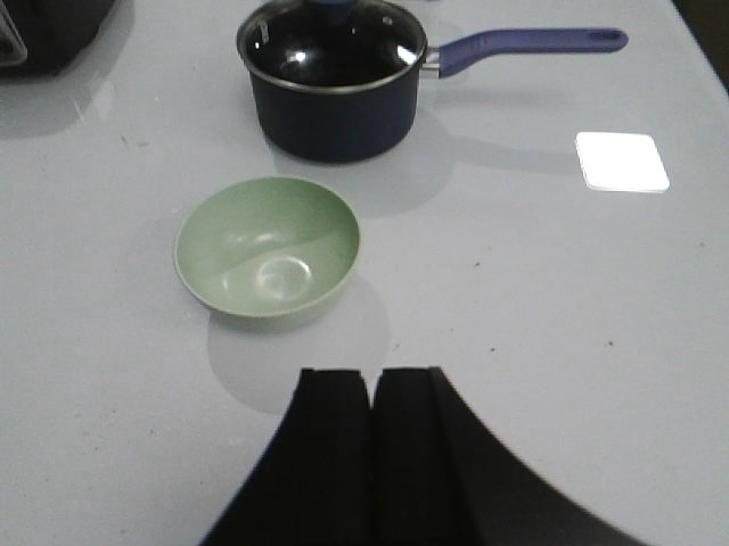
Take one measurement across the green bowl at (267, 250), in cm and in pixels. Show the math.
Actual span ≈ 13.3 cm
Opposite edges: (175, 249), (358, 249)
Apparent span = 358 - 175 = 183 px
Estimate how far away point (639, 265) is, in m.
0.462
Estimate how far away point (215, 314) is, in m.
0.391
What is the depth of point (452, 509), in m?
0.079
